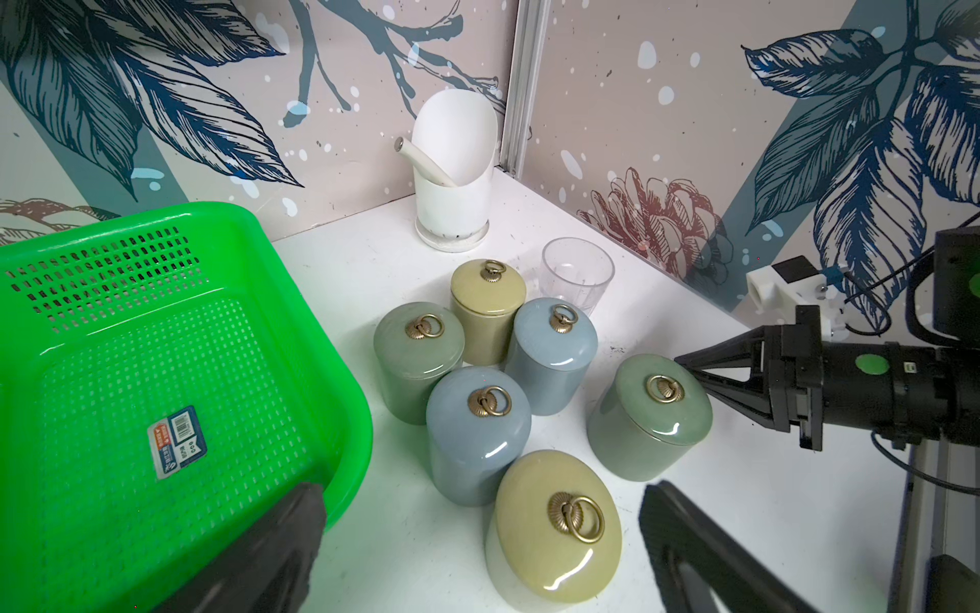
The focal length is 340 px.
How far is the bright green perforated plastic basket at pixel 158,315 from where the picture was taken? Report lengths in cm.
Around 38.5cm.
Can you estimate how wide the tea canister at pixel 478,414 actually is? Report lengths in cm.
Around 7.3cm.
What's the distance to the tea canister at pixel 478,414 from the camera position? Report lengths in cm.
Around 24.9cm.
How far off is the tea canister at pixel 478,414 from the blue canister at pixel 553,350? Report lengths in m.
Around 0.091m.
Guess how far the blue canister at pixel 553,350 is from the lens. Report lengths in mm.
Around 302mm.
